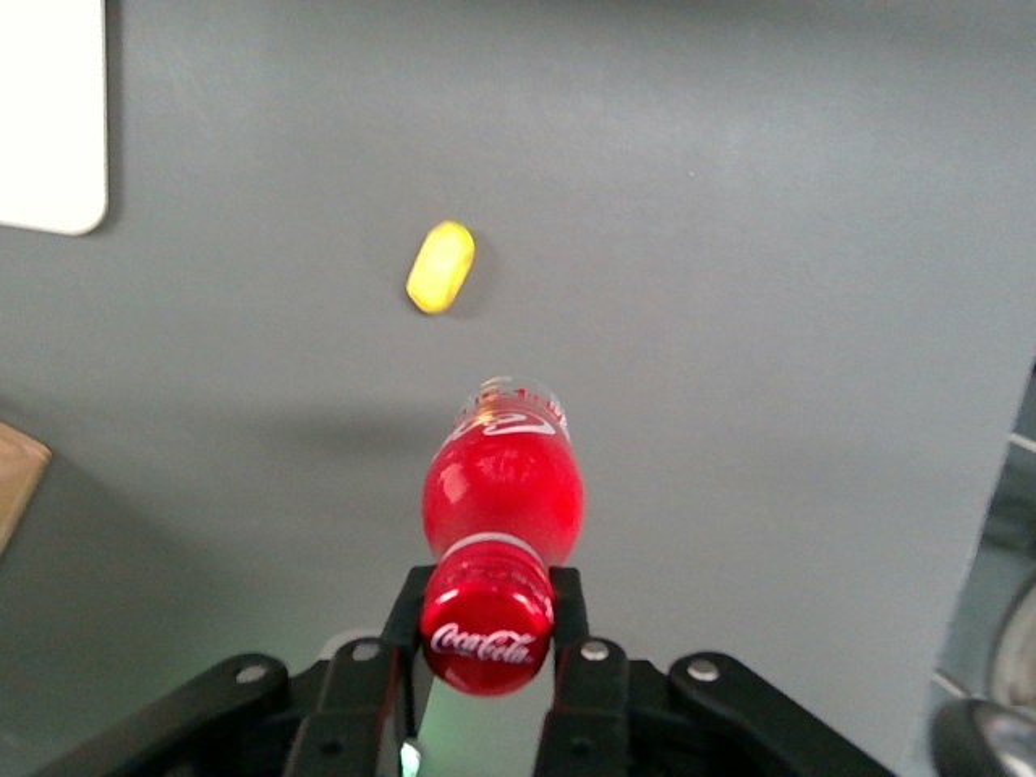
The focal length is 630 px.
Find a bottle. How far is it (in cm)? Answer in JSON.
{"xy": [502, 509], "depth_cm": 16.6}
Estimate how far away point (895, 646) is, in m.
0.70
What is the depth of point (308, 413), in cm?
61.7
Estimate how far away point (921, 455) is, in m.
0.65
